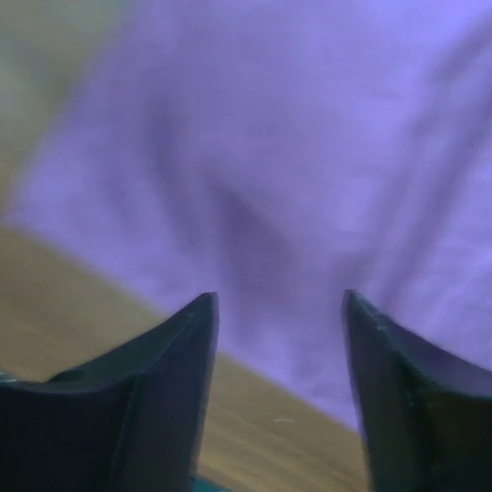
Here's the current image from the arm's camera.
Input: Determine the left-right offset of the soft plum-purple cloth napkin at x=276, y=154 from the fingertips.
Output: Left: 0.002 m.
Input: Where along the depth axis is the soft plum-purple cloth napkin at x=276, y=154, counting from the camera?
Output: About 0.201 m.
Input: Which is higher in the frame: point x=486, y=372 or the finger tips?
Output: The finger tips.
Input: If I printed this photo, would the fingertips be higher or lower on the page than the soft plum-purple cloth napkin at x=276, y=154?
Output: Lower.
